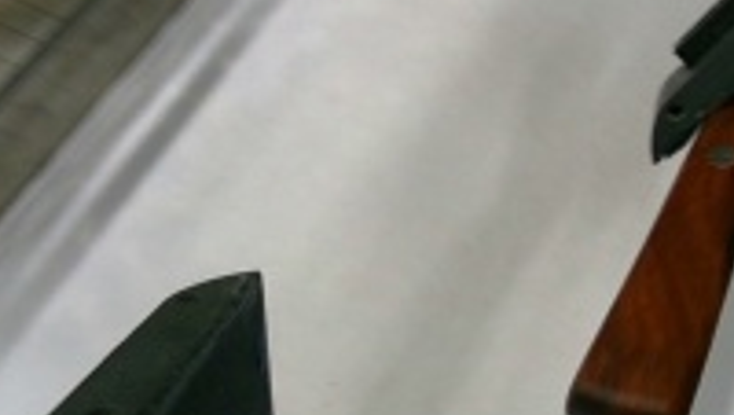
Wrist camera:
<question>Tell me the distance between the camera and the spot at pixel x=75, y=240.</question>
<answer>Roughly 9 in from the viewpoint.</answer>
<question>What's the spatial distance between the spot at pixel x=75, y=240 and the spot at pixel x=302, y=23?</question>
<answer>My estimate is 4 in.</answer>
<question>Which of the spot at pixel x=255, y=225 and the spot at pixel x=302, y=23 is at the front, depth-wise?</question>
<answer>The spot at pixel x=255, y=225, by the look of it.</answer>
